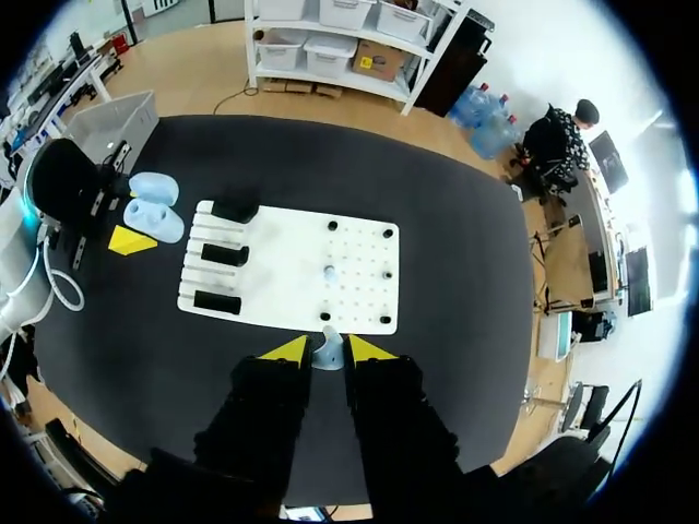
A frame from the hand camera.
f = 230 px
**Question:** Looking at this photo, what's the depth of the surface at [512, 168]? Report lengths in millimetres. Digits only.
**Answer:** 1608

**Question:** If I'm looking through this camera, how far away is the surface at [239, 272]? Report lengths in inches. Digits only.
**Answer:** 10.9

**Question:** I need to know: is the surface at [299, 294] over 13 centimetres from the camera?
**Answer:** yes

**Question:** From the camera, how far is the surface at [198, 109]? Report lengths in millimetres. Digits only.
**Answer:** 1189

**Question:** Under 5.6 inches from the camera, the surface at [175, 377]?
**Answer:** no

